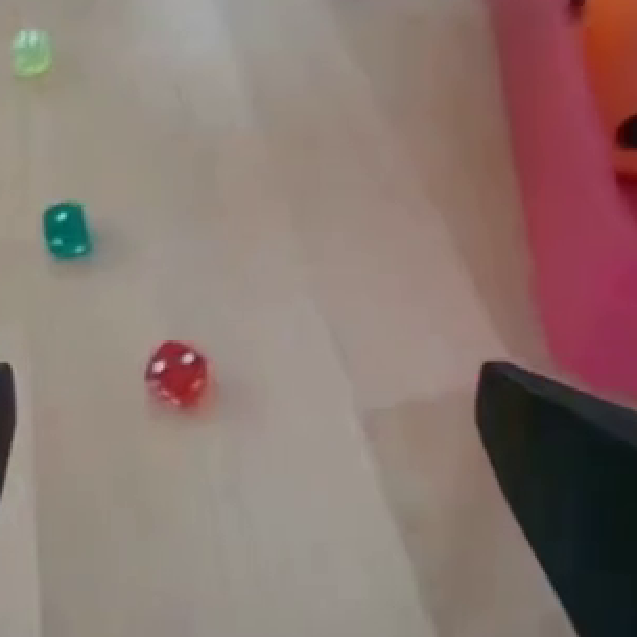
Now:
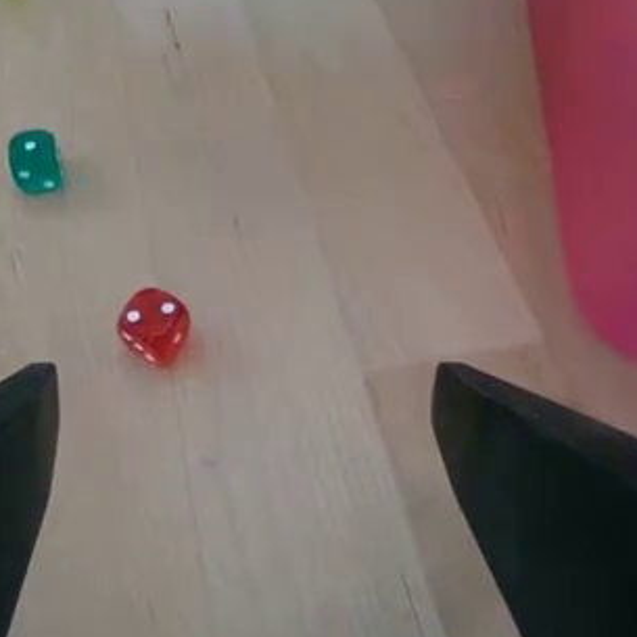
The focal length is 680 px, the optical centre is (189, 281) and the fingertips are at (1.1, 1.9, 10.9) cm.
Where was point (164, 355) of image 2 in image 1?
[187, 400]
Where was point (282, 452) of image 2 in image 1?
[293, 484]
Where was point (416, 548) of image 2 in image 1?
[410, 563]
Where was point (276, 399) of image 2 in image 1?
[286, 438]
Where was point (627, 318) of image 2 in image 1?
[589, 357]
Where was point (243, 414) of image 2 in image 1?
[257, 451]
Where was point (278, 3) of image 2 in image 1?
[275, 77]
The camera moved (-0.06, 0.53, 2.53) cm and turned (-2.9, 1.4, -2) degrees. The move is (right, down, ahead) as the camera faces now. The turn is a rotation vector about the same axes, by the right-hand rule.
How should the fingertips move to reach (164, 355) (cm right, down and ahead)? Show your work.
Same point in image 1: (187, 400)
Lens distortion: small
Corrected for the turn = (187, 400) rotated by (2.9, -1.4, 2) degrees = (167, 364)
Parallax in y = 364 − 355 = 9 px, too small to triangulate
Depth by eye ≈ 16.7 cm
Right of the camera = (x − centre x) × depth / focal length = (164 − 189) × 16.7 / 680 = -0.6 cm
Down from the camera = (y − centre y) × depth / focal length = (355 − 281) × 16.7 / 680 = 1.8 cm
From the fingertips = (right, down, depth) − fingertips = (-0.6, 1.8, 16.7) − (1.1, 1.9, 10.9) = (-1.7, -0.1, 5.8) cm
If I closed now, would that point be between the fingertips? no
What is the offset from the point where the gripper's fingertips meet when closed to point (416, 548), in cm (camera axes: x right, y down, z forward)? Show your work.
Same point in image 1: (410, 563)
Lens distortion: small
Corrected for the turn = (410, 563) rotated by (2.9, -1.4, 2) degrees = (379, 529)
Parallax in x = 379 − 416 = -37 px
Pixels from centre = 379 − 189 = 190 px
Depth = (focal length × move right − pixels from centre × move ahead) / parallax = (680 × (-0.06) − 190 × 2.53) / (-37) = (-40.8 − 480.7) / (-37) = -521.5 / (-37) = 14.1 cm
Right of the camera = (x − centre x) × depth / focal length = (416 − 189) × 14.1 / 680 = 4.7 cm
Down from the camera = (y − centre y) × depth / focal length = (548 − 281) × 14.1 / 680 = 5.5 cm
From the fingertips = (right, down, depth) − fingertips = (4.7, 5.5, 14.1) − (1.1, 1.9, 10.9) = (3.6, 3.6, 3.2) cm
If I closed now, would that point be between the fingertips? no
